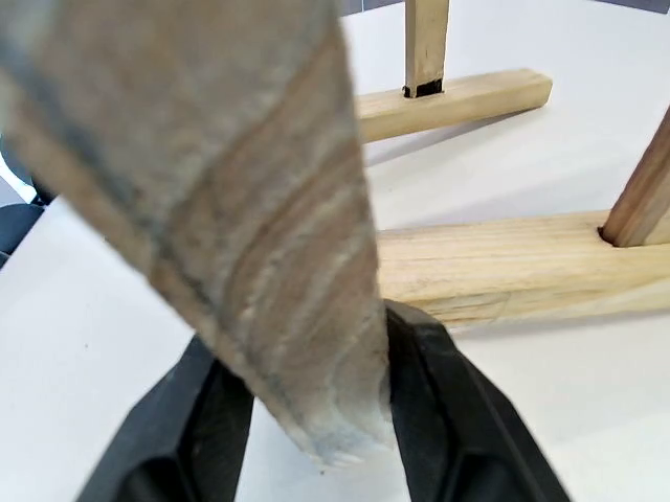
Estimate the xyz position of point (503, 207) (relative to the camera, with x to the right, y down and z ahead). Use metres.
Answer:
(0.100, -0.040, 0.184)

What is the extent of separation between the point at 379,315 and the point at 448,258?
6.4 cm

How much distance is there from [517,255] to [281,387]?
3.87 inches

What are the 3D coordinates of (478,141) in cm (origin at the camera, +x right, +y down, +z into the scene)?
(11.0, -10.0, 23.5)

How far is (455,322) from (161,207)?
0.348ft

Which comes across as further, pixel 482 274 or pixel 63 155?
pixel 482 274

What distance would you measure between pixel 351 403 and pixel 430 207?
6.04 inches

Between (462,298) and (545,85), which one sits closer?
(462,298)

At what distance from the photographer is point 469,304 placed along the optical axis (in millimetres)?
114

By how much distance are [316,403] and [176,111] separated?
0.205 ft

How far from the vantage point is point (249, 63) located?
4.5cm

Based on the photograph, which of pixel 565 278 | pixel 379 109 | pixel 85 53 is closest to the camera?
pixel 85 53

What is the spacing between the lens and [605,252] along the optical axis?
4.49 inches

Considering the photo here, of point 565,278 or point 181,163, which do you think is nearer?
point 181,163

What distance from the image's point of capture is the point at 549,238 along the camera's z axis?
120mm

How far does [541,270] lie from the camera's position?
0.367 ft

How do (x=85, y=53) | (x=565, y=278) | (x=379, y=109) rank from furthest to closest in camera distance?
(x=379, y=109), (x=565, y=278), (x=85, y=53)

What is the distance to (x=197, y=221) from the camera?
0.176 ft

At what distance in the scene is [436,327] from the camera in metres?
0.072

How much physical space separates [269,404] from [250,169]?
5.0 cm

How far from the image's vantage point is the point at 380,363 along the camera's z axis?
7.3 centimetres

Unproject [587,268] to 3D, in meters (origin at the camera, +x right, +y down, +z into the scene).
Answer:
(0.090, -0.003, 0.111)

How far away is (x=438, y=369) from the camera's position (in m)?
0.063
